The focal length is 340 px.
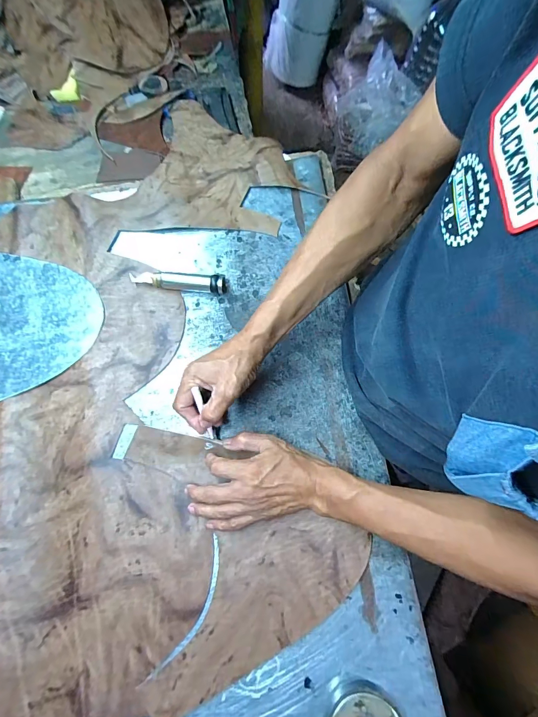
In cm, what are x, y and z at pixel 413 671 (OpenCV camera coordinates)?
(15.4, 33.5, 35.9)

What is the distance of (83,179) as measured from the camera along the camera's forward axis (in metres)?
0.609

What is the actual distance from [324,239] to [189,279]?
0.733 ft

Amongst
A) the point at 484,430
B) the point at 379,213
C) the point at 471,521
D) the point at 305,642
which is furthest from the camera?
the point at 305,642

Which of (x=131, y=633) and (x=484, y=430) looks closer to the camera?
(x=484, y=430)

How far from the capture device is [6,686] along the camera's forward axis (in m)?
0.353

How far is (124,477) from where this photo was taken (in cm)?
42.5

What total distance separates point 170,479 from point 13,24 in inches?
37.50

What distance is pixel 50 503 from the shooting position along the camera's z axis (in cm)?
41.9

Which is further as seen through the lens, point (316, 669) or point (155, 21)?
point (155, 21)

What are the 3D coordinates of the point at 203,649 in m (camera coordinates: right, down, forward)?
(-0.071, 0.318, 0.367)

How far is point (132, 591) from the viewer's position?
0.387 m

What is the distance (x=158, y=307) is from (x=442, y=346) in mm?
383

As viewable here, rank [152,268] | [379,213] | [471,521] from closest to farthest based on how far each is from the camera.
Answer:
[471,521] → [379,213] → [152,268]

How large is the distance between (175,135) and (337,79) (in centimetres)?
151.2

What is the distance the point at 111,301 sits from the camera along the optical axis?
50.0 centimetres

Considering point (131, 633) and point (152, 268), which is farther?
point (152, 268)

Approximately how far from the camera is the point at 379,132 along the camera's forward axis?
1.445 m

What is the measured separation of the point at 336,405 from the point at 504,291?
0.267m

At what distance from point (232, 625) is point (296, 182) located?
1.995 ft

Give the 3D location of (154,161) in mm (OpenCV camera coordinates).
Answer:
(-206, -354, 604)

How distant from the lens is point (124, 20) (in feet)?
2.267

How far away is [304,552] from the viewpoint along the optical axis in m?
0.395
